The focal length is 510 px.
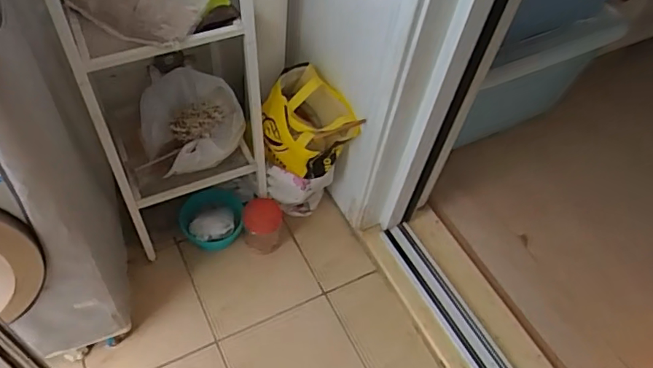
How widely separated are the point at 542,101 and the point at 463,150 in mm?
426

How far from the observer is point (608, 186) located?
5.348ft

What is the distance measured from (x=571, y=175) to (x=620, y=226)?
0.659 ft

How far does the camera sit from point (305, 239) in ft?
4.67

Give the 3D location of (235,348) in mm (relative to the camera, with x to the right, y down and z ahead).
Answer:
(-222, 401, 1237)

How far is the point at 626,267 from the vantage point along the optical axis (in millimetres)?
1473

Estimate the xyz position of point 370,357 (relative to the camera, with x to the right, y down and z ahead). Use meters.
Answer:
(0.105, 0.424, 1.270)

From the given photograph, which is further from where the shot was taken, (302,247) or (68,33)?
(302,247)

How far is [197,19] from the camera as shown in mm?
940

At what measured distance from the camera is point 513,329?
4.357ft

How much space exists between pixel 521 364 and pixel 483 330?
0.11 metres

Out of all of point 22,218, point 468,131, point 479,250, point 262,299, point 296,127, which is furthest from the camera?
point 468,131

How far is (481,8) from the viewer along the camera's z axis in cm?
91.6

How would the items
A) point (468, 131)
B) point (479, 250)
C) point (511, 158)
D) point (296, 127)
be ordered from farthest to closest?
point (468, 131)
point (511, 158)
point (479, 250)
point (296, 127)

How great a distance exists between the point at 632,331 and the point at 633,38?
3.958 ft

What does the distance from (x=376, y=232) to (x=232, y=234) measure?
0.40m

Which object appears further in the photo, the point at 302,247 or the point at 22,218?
the point at 302,247

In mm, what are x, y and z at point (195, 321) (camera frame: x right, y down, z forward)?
(-326, 342, 1255)

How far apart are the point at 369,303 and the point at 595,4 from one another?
1083 mm

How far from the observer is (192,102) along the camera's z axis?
1.17 m

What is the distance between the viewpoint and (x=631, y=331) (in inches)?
54.16

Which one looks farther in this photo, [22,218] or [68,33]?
[68,33]

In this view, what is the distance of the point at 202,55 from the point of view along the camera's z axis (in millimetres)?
1340
